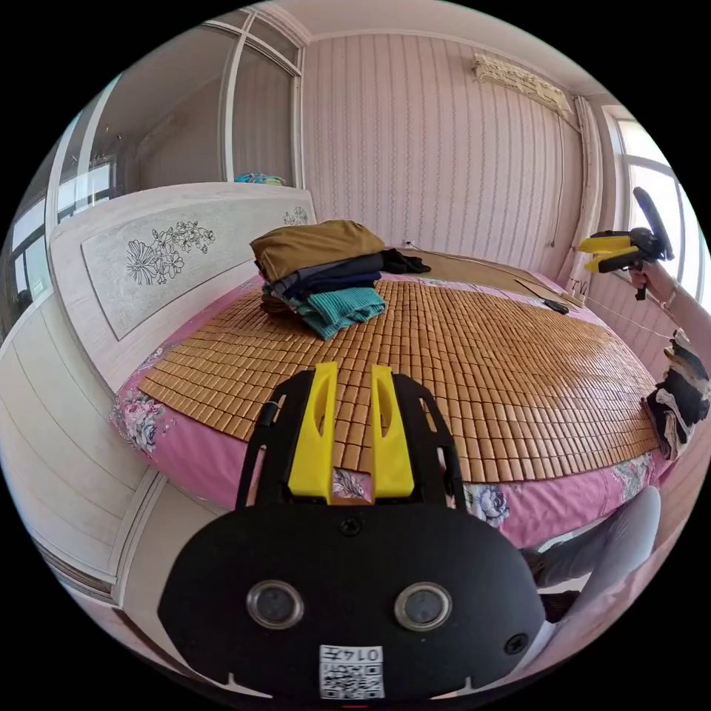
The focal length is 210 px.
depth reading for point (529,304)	84.9 centimeters
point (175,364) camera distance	48.0 centimeters
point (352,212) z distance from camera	166.4 centimeters
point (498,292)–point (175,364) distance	143.3 centimeters
